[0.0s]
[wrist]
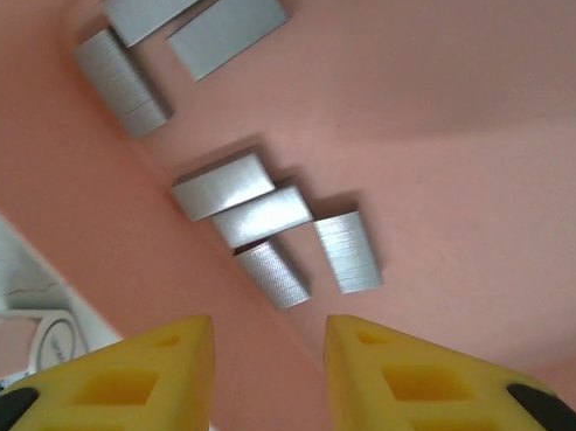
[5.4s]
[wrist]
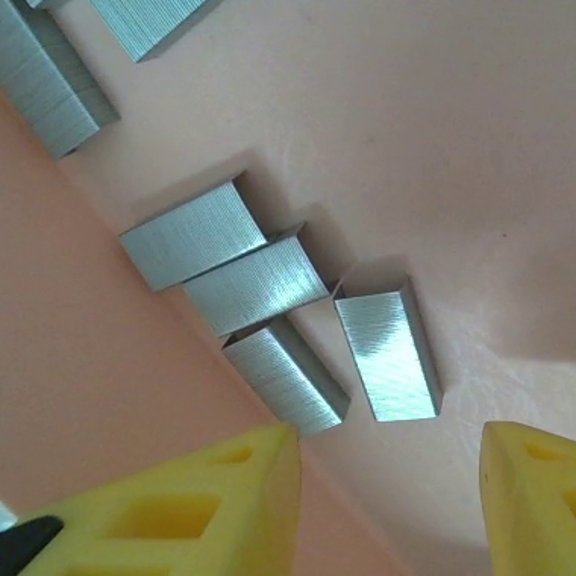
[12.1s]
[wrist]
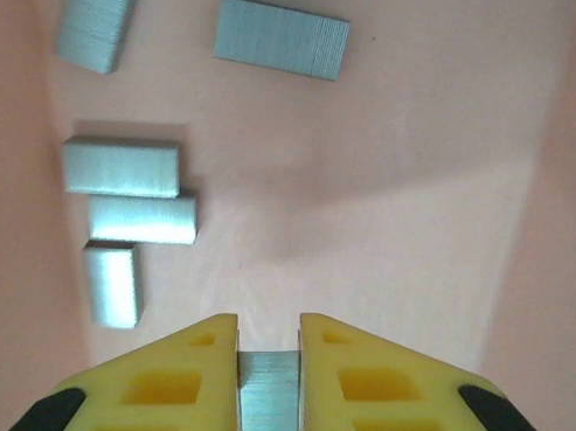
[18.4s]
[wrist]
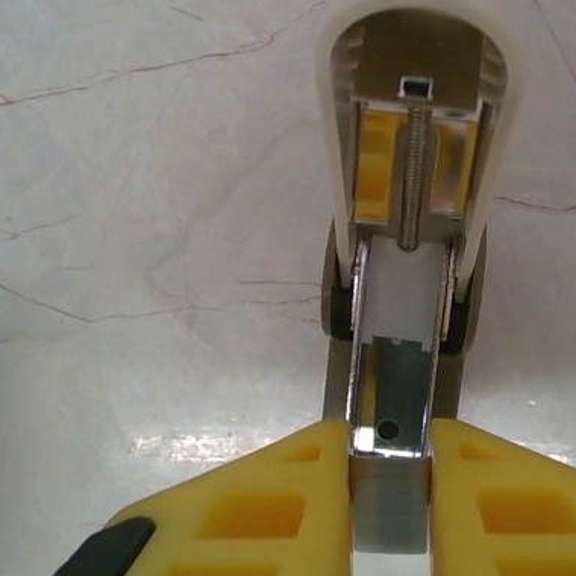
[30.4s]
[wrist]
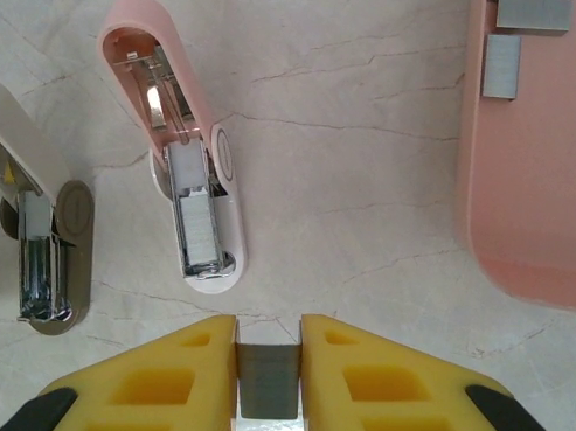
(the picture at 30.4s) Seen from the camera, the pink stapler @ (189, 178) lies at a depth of 17.5 cm.
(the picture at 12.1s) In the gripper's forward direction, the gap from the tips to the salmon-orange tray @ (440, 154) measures 3.3 cm.
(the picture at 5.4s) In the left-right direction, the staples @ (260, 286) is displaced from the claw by 2.4 cm left.
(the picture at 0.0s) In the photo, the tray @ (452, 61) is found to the right of the gripper.
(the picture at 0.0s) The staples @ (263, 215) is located 4.4 cm from the end effector's fingertips.
